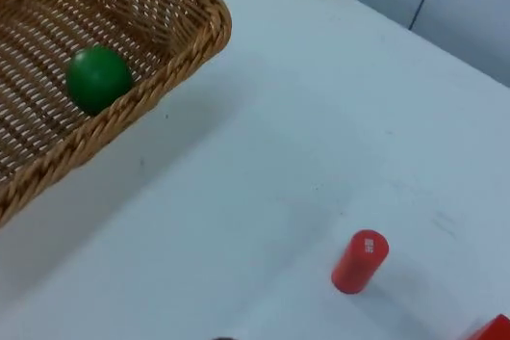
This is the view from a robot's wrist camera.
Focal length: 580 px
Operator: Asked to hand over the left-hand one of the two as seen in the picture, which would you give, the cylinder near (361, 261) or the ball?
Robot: The ball
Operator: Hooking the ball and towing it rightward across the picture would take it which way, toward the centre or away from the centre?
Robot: Toward the centre
